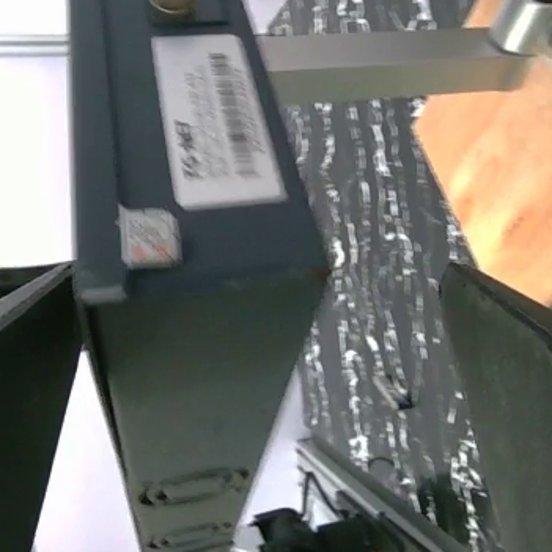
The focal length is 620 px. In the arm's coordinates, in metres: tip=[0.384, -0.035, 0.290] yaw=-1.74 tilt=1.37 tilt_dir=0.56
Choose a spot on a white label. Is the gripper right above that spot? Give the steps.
White label: at (222, 158)
Spot straight below the gripper: right of the picture
Gap right in the picture ≈ 0.023 m, after correcting for the viewing angle (in raw pixels, the point is left of the landing spot)
Gap up in the picture ≈ 0.026 m
Picture right, in the arm's axes = (cos(yaw), sin(yaw)) = (cos(-1.74), sin(-1.74)) = (-0.168, -0.986)
Picture up, in the arm's axes = (-sin(yaw), cos(yaw)) = (0.986, -0.168)
Move = gap right · picture right + gap up · picture up = 0.023 · (-0.168, -0.986) + 0.026 · (0.986, -0.168) = (0.022, -0.027) m
New position = tip + move = (0.384, -0.035) + (0.022, -0.027) = (0.406, -0.062) m
Length of the move = √(0.022² + (-0.027)²) = 0.035 m
Lined up (within 0.02 m)? 0.035 ≥ 0.02, so no
